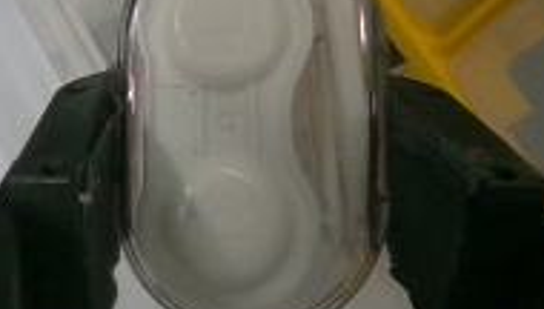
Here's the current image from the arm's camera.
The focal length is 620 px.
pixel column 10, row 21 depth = 30.0 cm.
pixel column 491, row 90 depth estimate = 18.6 cm.
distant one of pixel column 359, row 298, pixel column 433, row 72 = Pixel column 359, row 298.
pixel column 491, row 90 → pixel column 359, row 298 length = 14.3 cm.
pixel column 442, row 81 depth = 19.6 cm.
